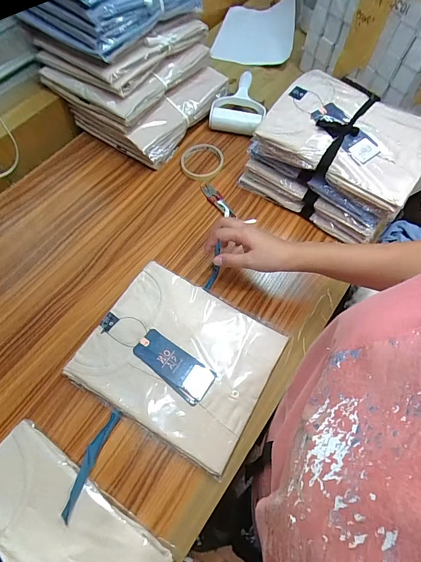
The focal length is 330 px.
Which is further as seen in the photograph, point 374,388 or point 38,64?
point 38,64

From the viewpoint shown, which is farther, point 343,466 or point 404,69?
point 404,69

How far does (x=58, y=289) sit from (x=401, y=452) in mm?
505

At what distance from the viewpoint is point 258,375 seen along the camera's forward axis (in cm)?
46.5

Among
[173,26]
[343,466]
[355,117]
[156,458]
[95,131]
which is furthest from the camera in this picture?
[95,131]

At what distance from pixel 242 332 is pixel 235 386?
0.08 m

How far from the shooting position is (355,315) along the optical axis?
274 mm

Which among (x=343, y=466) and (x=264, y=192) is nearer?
(x=343, y=466)

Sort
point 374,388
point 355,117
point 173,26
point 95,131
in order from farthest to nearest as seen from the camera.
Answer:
1. point 95,131
2. point 173,26
3. point 355,117
4. point 374,388

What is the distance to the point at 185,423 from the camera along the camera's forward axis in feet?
1.43

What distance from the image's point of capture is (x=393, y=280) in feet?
1.39

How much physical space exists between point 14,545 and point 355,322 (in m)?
0.45

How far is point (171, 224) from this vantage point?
0.60 meters

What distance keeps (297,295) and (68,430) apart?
0.40m

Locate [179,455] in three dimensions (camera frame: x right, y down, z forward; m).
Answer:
(-0.041, 0.232, 0.436)

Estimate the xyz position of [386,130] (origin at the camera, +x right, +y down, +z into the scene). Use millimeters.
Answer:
(278, -237, 516)

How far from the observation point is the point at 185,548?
0.39 m

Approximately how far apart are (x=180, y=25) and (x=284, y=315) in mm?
540

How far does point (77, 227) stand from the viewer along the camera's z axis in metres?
0.58

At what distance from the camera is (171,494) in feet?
1.38

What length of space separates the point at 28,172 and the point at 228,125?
0.41 m

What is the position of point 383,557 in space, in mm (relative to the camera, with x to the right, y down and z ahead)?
(81, 130, 153)

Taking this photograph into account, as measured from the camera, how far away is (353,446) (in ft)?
0.68
